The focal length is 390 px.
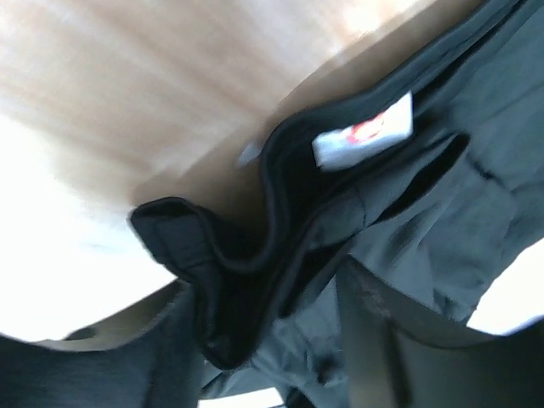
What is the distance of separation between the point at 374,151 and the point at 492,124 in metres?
0.07

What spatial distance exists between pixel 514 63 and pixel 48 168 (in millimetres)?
150

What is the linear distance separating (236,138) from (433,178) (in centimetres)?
7.6

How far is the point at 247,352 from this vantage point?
11.5 cm

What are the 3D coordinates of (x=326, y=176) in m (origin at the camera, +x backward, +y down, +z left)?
(-0.127, -0.009, -0.018)

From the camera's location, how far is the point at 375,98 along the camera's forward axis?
4.25 inches

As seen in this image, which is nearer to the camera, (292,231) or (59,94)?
(59,94)

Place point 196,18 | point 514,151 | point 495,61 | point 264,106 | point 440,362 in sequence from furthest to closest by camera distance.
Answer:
point 514,151 → point 495,61 → point 264,106 → point 196,18 → point 440,362

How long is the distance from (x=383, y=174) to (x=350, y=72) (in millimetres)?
35

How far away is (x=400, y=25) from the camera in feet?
0.34

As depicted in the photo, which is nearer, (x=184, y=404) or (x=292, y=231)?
(x=184, y=404)

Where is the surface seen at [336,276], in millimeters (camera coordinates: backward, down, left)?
(-135, 25, -22)

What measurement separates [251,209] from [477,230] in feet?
0.45

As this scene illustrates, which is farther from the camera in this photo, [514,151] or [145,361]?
[514,151]

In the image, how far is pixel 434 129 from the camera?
13.1 cm

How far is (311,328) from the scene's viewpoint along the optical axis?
206 mm

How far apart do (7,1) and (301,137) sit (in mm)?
71

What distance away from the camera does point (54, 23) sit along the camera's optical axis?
7.2 cm

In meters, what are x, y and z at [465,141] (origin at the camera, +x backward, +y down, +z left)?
(-0.145, -0.024, -0.073)

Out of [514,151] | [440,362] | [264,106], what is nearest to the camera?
[440,362]

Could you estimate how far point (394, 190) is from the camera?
128 millimetres

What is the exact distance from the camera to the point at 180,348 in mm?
92

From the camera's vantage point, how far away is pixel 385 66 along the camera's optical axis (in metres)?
0.11
